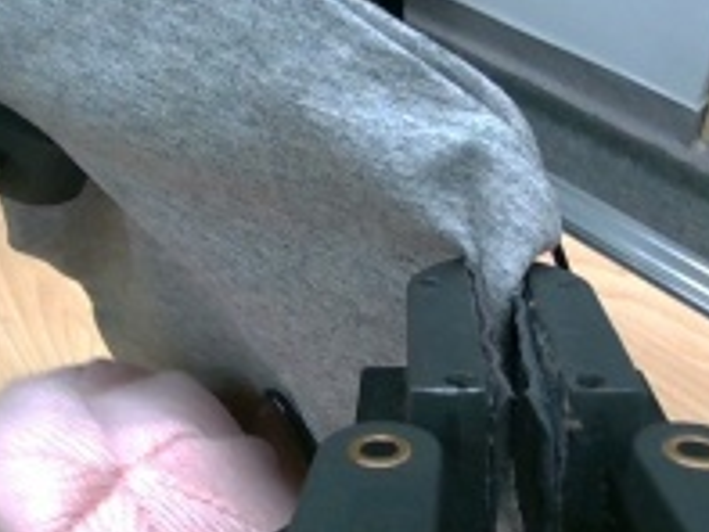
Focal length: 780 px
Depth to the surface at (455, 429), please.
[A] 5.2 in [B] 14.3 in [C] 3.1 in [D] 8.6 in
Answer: [C] 3.1 in
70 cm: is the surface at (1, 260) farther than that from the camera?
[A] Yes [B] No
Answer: [B] No
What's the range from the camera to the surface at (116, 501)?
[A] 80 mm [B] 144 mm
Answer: [B] 144 mm
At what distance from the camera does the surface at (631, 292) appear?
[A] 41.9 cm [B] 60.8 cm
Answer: [A] 41.9 cm
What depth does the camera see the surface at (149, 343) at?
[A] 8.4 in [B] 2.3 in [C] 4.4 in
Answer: [A] 8.4 in
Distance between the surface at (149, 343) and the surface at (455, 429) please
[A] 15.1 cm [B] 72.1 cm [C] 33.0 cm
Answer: [A] 15.1 cm
